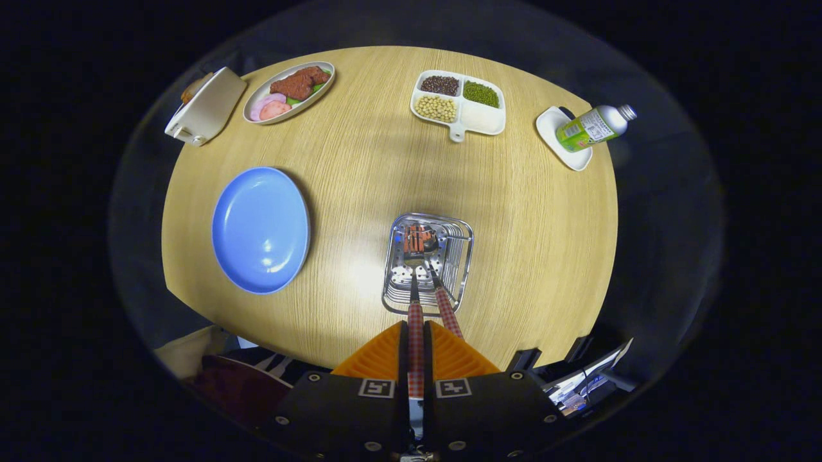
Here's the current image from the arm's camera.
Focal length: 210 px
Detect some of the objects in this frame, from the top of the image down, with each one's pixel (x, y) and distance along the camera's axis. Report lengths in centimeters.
- white divided tray: [474, 117], 26.2 cm
- white oval plate: [547, 123], 27.3 cm
- blue plate: [261, 228], 25.5 cm

